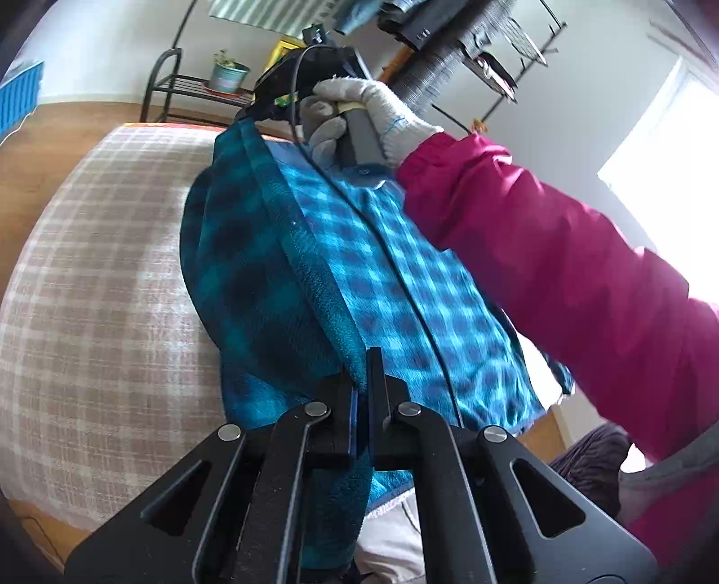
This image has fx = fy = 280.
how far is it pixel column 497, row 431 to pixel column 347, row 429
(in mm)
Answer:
44
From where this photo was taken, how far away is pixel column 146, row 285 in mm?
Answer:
214
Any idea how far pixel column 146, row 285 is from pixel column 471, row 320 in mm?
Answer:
448
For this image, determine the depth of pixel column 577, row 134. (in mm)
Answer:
1047
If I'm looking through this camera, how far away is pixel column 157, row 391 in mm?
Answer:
169
